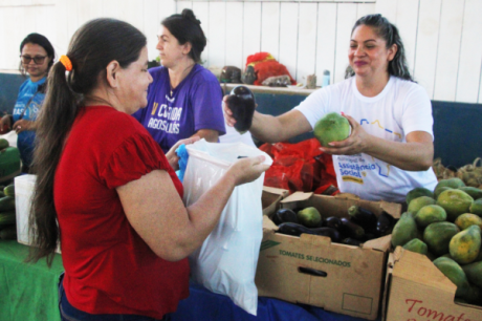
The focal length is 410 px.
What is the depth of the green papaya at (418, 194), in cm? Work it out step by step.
Opposite edges: (405, 200), (433, 192)
True span ≈ 12.3 cm
Span in the image = √((433 - 405)² + (200 - 192)²) = 29 px
Distance = focal length × true span / span in the image = 410 × 12.3 / 29 = 173.9 cm
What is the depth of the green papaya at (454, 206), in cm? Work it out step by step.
Opposite edges: (447, 217), (473, 199)
True span ≈ 11.6 cm
Span in the image = √((473 - 447)² + (217 - 199)²) = 32 px
Distance = focal length × true span / span in the image = 410 × 11.6 / 32 = 148.6 cm
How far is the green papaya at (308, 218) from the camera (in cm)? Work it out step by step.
Opposite edges: (297, 216), (321, 216)
True span ≈ 9.8 cm
Span in the image = 321 - 297 = 24 px
Distance = focal length × true span / span in the image = 410 × 9.8 / 24 = 167.4 cm
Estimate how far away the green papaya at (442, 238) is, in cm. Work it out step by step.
Opposite edges: (423, 231), (459, 231)
True span ≈ 11.9 cm
Span in the image = 459 - 423 = 36 px
Distance = focal length × true span / span in the image = 410 × 11.9 / 36 = 135.5 cm
